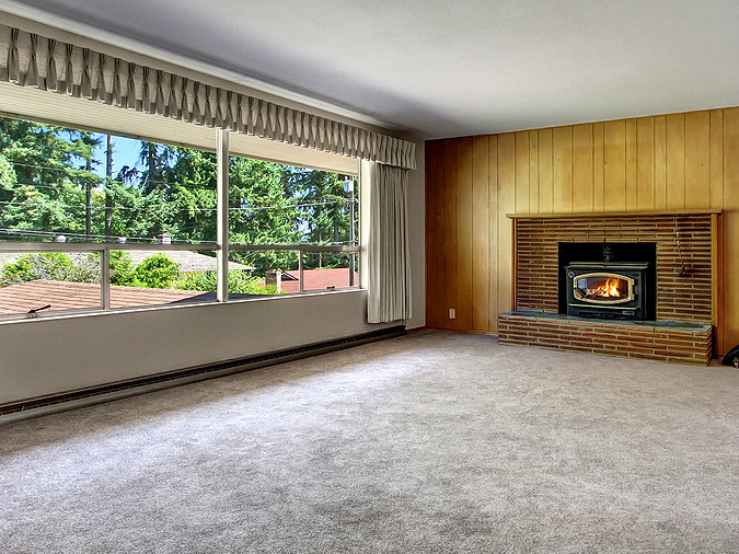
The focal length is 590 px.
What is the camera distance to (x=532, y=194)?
21.1 feet

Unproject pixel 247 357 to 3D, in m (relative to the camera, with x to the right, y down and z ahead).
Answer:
(-1.01, 0.68, 4.94)

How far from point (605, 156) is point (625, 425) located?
3.56 m

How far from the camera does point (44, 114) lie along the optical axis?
3680 millimetres

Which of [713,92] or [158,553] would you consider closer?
[158,553]

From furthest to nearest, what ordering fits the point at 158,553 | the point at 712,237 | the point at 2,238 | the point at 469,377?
the point at 712,237 > the point at 469,377 > the point at 2,238 > the point at 158,553

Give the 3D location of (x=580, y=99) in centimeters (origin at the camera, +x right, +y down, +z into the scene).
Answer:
(184, -154, 516)

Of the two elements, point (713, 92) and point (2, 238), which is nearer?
point (2, 238)

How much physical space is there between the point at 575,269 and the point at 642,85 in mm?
1979

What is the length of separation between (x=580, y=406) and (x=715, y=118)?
3.46m

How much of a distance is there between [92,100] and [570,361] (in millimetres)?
4177

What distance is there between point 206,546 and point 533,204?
5341 millimetres

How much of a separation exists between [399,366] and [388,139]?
2605 mm

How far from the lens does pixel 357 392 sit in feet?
13.4

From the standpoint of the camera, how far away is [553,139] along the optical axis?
6290mm

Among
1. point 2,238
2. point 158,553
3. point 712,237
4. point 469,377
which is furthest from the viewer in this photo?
point 712,237

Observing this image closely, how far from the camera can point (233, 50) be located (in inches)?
158

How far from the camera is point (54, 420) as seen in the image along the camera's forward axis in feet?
11.2

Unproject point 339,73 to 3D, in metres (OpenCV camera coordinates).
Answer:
(-0.22, -1.54, 4.55)

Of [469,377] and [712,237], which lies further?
[712,237]

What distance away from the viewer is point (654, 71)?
4.37 meters

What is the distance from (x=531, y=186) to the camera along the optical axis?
643 cm

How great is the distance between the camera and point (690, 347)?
501 cm
